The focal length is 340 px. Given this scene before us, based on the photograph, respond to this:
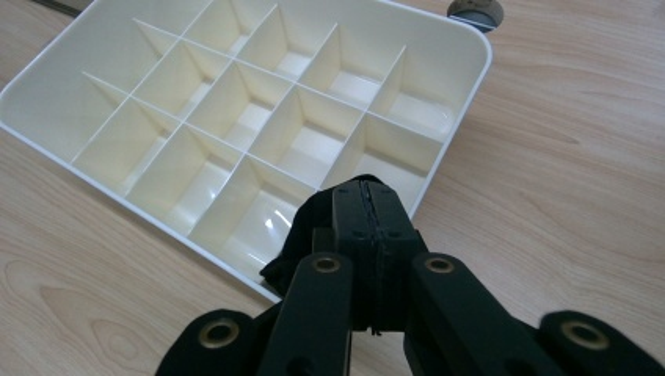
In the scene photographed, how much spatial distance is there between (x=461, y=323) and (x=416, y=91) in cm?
24.7

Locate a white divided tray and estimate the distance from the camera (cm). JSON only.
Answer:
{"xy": [47, 86], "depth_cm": 25.9}

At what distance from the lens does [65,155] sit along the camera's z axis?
0.28 metres

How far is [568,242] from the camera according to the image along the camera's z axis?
0.738 feet

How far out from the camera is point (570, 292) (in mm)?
213

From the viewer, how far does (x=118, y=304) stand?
248mm

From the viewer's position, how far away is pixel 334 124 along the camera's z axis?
0.861ft

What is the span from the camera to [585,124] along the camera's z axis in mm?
256

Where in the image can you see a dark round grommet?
(474, 10)

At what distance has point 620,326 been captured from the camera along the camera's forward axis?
0.666 ft

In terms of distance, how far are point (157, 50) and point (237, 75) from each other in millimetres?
112

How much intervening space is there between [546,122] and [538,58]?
0.06 m

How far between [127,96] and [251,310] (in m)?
0.19

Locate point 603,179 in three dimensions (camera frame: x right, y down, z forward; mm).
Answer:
(191, -6, 238)

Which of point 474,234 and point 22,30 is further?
point 22,30

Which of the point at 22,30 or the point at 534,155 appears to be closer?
the point at 534,155

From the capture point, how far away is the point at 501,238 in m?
0.23

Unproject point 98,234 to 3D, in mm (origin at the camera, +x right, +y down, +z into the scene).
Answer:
(-188, 37, 272)

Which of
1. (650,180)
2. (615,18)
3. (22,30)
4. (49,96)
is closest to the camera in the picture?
(650,180)
